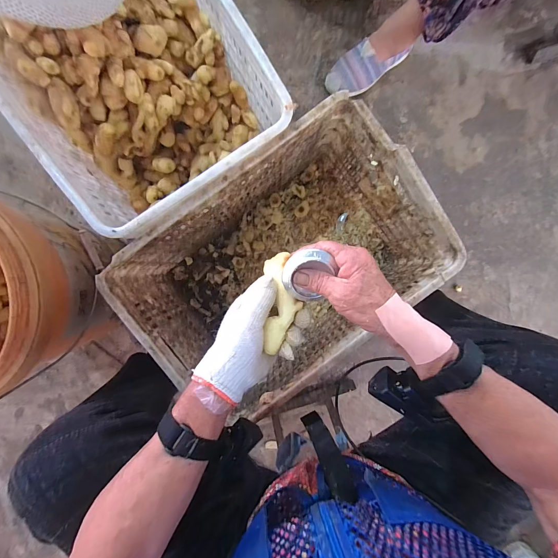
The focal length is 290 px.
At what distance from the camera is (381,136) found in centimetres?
45.6

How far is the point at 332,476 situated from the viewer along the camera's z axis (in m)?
0.355

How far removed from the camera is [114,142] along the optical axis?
0.551 metres

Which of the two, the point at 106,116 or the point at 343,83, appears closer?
the point at 106,116

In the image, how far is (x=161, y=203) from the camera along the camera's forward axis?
0.446m

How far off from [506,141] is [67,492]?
1.088 metres

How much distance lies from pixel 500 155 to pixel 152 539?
1024mm

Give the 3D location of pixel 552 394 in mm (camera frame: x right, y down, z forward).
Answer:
(275, 116, 281)

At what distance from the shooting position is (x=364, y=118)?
0.457m

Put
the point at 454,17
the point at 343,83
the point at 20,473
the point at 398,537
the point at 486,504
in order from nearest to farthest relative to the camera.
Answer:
the point at 398,537 → the point at 20,473 → the point at 486,504 → the point at 454,17 → the point at 343,83

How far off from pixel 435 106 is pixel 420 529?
34.26 inches

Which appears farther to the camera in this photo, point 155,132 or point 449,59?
point 449,59

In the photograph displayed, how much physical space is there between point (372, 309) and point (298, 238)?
0.453m

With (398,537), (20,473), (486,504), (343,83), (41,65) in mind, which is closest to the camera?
(398,537)

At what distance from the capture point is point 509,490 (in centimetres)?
30.7

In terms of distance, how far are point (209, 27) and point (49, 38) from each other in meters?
0.258

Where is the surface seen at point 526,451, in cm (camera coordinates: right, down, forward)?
(21.8, 15.1, 24.7)

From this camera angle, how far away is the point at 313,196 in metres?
0.707

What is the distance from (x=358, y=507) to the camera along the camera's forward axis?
0.272m

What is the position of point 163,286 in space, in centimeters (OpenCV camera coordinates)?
(-26.0, 1.6, 65.9)

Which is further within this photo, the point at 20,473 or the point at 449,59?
the point at 449,59

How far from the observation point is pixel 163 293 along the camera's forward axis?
2.104 feet

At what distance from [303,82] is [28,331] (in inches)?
29.81
